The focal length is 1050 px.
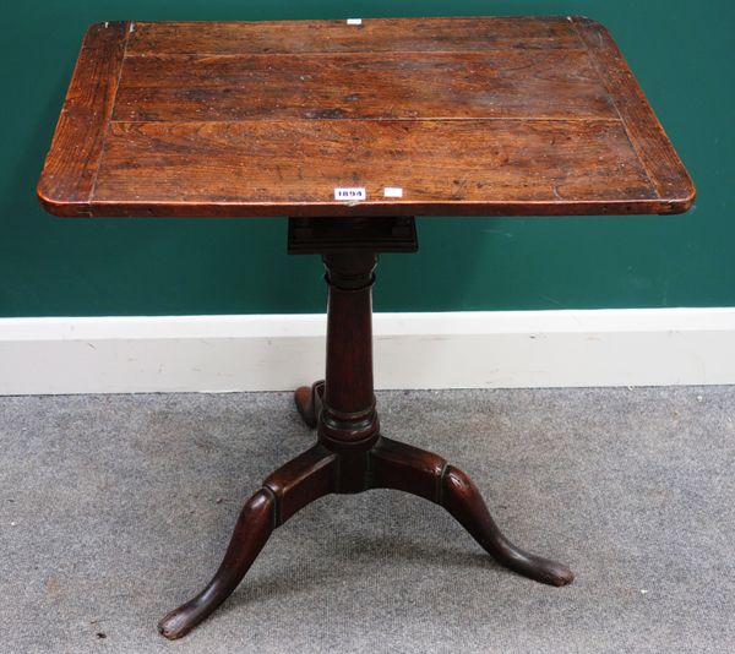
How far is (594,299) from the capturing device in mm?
2043

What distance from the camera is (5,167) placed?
6.05 feet

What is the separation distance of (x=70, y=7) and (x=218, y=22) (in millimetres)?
320

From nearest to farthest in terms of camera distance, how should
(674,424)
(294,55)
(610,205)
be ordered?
(610,205) < (294,55) < (674,424)

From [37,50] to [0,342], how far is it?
0.58 m

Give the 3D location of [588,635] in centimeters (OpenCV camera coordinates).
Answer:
(35, 48, 165)

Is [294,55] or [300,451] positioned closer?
[294,55]

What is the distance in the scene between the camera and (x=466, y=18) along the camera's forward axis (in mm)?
1583

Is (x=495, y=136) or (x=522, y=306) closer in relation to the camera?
(x=495, y=136)

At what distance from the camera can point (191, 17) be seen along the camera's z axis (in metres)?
1.73

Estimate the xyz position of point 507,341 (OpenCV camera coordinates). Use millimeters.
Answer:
(274, 28, 2059)

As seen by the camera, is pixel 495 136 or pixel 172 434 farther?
pixel 172 434

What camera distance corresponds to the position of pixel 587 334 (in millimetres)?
2066

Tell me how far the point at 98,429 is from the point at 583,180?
1.15 meters

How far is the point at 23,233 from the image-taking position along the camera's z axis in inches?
75.5

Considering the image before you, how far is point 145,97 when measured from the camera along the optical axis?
1379 millimetres

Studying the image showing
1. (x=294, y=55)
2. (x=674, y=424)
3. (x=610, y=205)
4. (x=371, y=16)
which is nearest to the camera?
(x=610, y=205)

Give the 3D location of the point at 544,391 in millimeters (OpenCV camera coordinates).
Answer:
(359, 130, 2135)

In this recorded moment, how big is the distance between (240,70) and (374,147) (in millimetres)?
272

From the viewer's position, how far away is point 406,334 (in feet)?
6.72

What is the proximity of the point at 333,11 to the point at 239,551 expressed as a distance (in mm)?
886

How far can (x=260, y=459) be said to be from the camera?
1.96 metres

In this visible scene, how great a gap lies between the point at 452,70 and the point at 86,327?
927 mm
